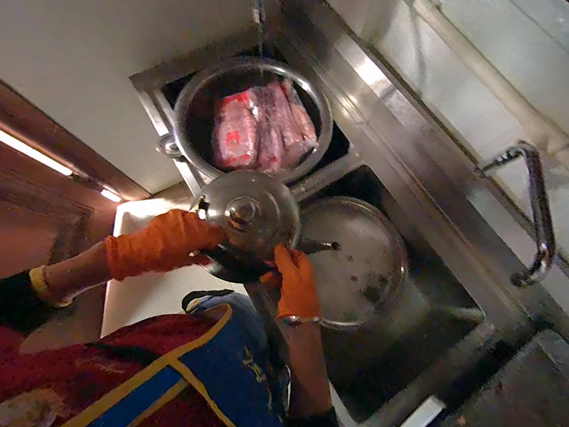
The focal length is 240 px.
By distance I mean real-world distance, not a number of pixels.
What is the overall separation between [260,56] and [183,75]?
268 mm

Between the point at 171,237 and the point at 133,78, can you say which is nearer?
the point at 171,237

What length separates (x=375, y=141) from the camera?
0.716m

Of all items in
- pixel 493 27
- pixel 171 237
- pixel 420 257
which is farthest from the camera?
pixel 420 257

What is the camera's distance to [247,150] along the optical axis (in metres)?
0.706

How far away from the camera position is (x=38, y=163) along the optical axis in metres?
0.892

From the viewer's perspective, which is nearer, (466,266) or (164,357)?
(164,357)

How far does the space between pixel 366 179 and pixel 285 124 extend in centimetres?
30.9

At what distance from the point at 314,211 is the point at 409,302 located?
38.3 centimetres

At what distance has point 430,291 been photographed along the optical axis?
0.686m

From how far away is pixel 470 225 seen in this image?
681mm

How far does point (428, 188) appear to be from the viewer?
2.396 ft

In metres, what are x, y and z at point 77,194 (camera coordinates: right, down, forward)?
(-0.938, -0.084, 1.084)

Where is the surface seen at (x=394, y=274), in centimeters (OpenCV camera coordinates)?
(33.9, 18.6, 73.5)

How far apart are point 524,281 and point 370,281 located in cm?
42.8

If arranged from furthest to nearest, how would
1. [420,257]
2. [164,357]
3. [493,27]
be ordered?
[420,257] > [493,27] > [164,357]

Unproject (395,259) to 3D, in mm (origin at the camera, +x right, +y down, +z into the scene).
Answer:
(346, 145, 748)

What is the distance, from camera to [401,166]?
73.1cm

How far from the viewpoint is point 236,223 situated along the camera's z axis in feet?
1.423

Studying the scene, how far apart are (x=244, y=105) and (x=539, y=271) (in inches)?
29.93

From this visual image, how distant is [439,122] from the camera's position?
0.661 m

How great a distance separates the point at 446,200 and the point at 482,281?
0.236 meters

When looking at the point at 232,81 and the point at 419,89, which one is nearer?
the point at 419,89
